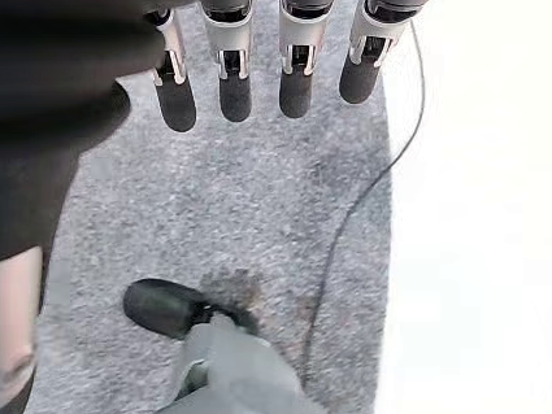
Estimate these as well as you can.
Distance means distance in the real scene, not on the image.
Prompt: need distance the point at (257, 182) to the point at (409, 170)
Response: 0.270 m

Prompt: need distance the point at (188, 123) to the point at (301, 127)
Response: 0.517 m

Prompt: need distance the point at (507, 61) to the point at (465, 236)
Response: 0.377 m

